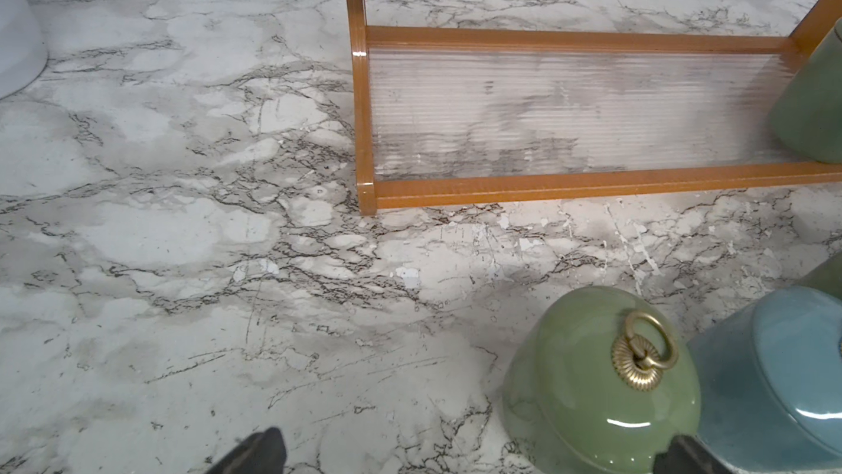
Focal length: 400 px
1. Up or down, and how much, to bring the fingers in line with the bottom tier in the wrist camera picture?
up: 0.9 centimeters
2. I want to know the distance between the gripper fingertips and the pale blue canister.
16.8 centimeters
3. Distance the end effector must still advance to draw level with the bottom tier?
29.2 centimeters
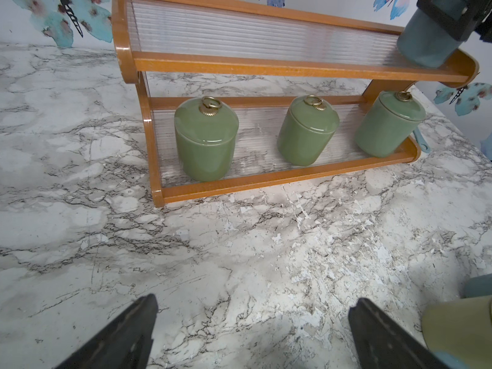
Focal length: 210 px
4. Up or down, and how much, to bring the fingers in line with the green jar at pixel (x=206, y=121) in the wrist camera picture?
up: 4.7 centimeters
5. Distance the end effector must still advance to draw level with the green jar at pixel (x=206, y=121)?
17.1 centimeters
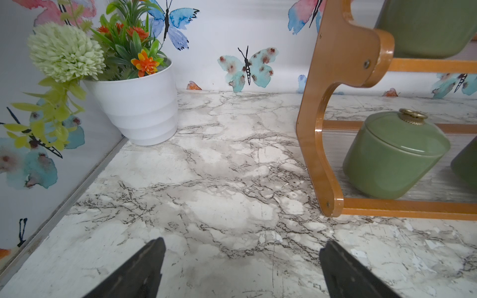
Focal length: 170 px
6. Up or down, and how much, to bring the fingers in line with the green canister at pixel (x=400, y=145) in the wrist camera picture?
up: 2.1 centimeters
7. Distance the end effector must still advance to draw level with the green canister at pixel (x=400, y=145)?
8.4 centimeters
